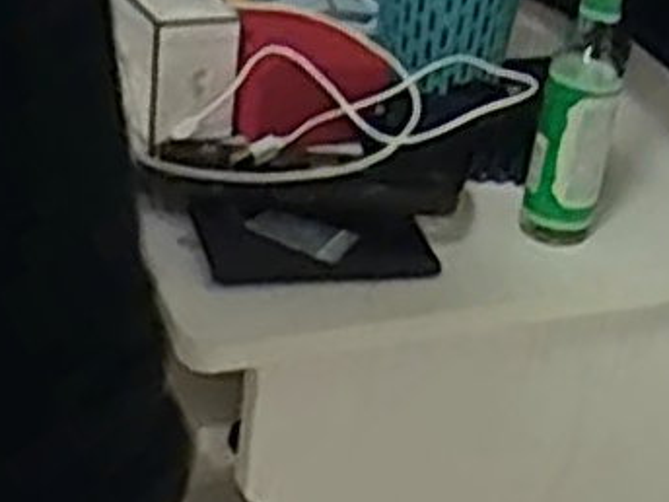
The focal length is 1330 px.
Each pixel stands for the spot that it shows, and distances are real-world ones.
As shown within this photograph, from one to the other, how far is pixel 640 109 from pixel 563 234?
0.546 feet

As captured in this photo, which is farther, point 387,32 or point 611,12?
point 387,32

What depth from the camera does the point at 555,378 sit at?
2.284 feet

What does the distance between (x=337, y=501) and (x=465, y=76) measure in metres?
0.264

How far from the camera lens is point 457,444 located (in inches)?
27.41

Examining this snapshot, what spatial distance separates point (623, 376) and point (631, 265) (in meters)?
0.082

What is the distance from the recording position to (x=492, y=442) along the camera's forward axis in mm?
698

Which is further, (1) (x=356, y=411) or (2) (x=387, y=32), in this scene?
(2) (x=387, y=32)

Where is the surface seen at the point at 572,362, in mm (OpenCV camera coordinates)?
(126, 60, 702)

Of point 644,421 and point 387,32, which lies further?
point 387,32

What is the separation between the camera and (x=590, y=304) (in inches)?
28.84

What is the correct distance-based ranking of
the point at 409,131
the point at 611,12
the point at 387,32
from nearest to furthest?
the point at 611,12, the point at 409,131, the point at 387,32

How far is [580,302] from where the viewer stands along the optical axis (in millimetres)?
732

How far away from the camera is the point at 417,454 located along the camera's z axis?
2.297 ft

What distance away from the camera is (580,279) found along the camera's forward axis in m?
0.743

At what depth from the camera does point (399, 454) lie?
0.700 meters

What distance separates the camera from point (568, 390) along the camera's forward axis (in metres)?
0.699

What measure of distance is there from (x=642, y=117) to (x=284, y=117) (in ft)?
0.828

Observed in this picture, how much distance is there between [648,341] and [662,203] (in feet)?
0.390

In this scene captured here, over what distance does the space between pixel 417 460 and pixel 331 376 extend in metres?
0.070

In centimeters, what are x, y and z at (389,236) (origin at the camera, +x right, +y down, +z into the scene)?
(2.9, -0.8, 69.4)

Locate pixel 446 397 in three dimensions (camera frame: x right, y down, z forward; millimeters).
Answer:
(57, 76, 684)

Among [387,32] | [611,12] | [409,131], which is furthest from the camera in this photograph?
[387,32]
